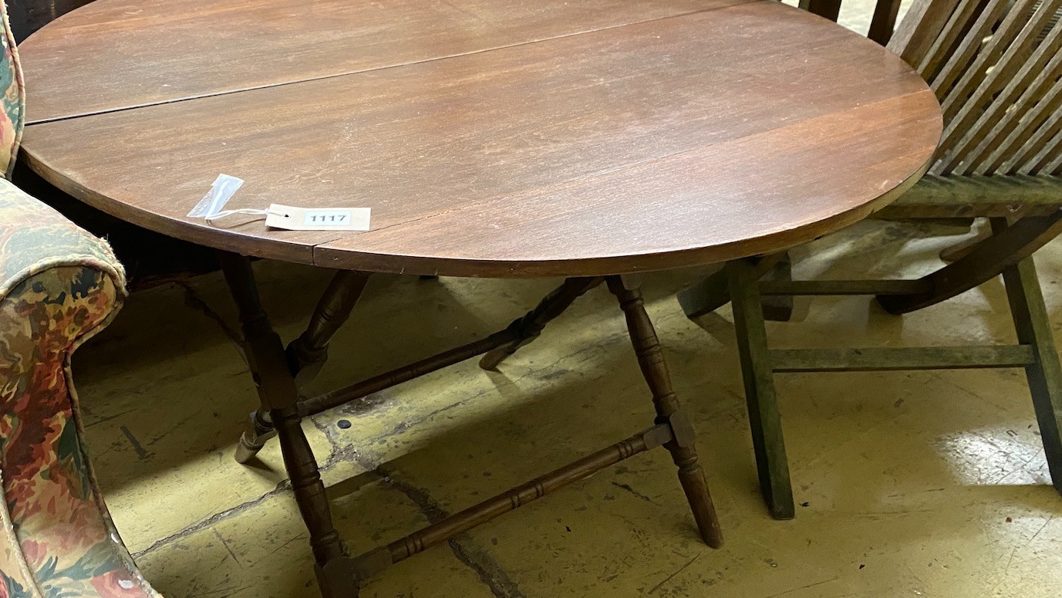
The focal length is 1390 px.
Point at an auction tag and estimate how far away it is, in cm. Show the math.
Pixel: (318, 220)
Edges: (267, 217), (369, 221)
Apparent size = sqrt((369 - 267)**2 + (221 - 217)**2) = 102 px
Actual size ~ 9.8 cm
Depth = focal length * actual size / apparent size = 1390 * 9.8 / 102 = 133.5 cm
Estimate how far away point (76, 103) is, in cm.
153.5
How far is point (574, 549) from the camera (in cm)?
197.2
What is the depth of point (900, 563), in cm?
196.1
